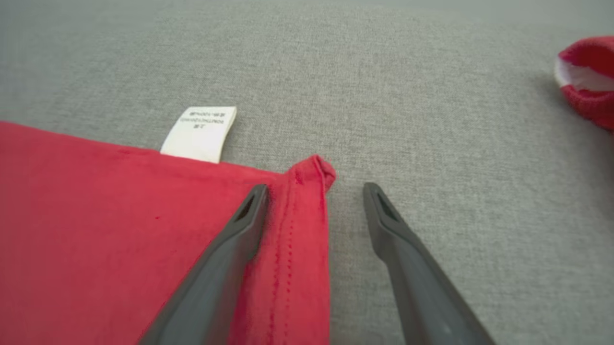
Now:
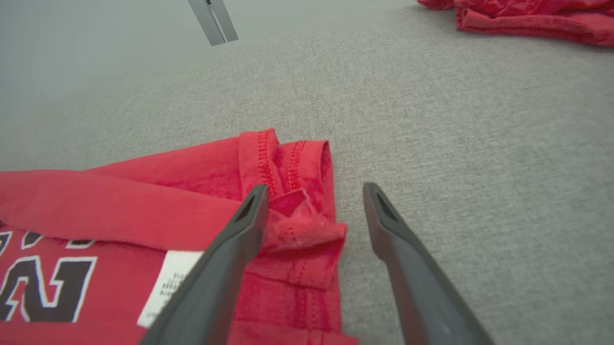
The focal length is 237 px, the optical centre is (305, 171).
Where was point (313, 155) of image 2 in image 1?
moved
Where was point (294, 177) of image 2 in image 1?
moved
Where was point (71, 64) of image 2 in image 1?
out of view
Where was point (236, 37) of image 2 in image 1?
out of view
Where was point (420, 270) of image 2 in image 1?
on the gripper
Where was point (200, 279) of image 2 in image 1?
on the gripper
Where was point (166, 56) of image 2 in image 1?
out of view
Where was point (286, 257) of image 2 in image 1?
moved
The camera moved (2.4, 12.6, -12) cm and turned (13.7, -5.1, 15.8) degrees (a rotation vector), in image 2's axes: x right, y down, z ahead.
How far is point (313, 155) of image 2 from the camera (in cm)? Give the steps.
In image 1: it moved, so can't triangulate
Depth by eye ≈ 12.2 cm
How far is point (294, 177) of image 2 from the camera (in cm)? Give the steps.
In image 1: it moved, so can't triangulate
Depth by eye ≈ 12.0 cm
